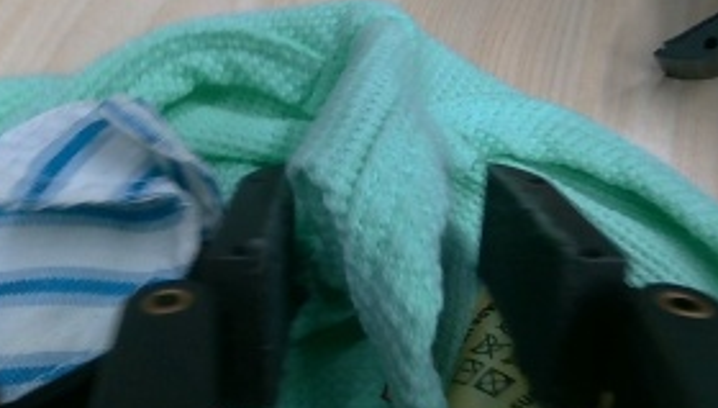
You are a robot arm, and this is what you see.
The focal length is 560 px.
How far does the yellowish care label located at [496, 381] lie from the point of view of this shot?
(A) 89 mm
(B) 186 mm
(C) 20 mm
(D) 43 mm
Answer:
(A) 89 mm
delta depth pixel [642, 229] vs pixel [588, 396]?
(A) 39 mm
(B) 63 mm
Answer:
(A) 39 mm
Give the depth of pixel [455, 114] relative to the camera.
(A) 210 mm
(B) 112 mm
Answer:
(B) 112 mm
